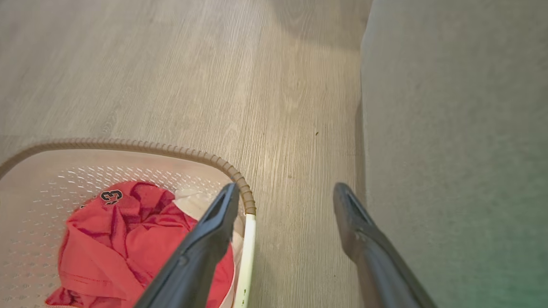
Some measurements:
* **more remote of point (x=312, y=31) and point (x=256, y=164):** point (x=312, y=31)
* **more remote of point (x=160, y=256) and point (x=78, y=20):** point (x=78, y=20)
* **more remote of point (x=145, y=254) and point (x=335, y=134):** point (x=335, y=134)
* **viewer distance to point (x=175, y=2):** 62 centimeters
